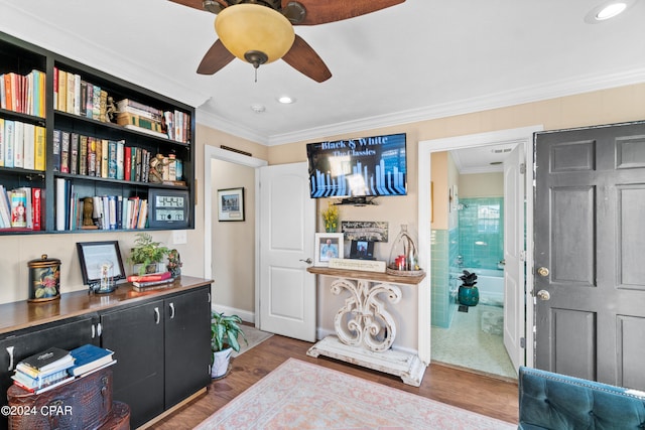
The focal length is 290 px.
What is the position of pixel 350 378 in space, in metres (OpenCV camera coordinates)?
(0.24, 1.41, 2.53)

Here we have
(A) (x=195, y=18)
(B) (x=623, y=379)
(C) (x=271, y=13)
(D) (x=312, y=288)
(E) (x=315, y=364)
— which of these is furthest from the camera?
(D) (x=312, y=288)

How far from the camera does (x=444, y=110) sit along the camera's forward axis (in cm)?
270

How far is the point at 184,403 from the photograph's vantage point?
2.16 m

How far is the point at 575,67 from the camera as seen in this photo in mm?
2041

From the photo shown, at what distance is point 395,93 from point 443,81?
1.25 ft

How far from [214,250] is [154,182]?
2176 millimetres

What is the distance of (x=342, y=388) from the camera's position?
2.38 m

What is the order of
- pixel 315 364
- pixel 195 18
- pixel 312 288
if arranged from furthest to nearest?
pixel 312 288 → pixel 315 364 → pixel 195 18

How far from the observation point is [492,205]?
5.71 meters

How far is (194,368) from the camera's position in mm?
2209

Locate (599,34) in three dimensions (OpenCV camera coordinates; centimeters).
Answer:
(158, -103, 167)

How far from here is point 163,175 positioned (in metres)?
2.34

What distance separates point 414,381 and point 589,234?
1703 millimetres

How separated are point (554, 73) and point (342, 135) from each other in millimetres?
1853

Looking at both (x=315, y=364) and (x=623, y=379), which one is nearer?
(x=623, y=379)

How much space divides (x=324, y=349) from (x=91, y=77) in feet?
9.37

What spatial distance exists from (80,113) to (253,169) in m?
2.15

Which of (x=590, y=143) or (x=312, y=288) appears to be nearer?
(x=590, y=143)

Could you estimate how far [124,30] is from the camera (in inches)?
64.5

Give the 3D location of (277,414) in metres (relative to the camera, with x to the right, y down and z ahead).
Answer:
(-0.32, 1.41, 2.07)

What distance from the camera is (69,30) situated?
1.65 metres

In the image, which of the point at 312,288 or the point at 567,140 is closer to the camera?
the point at 567,140
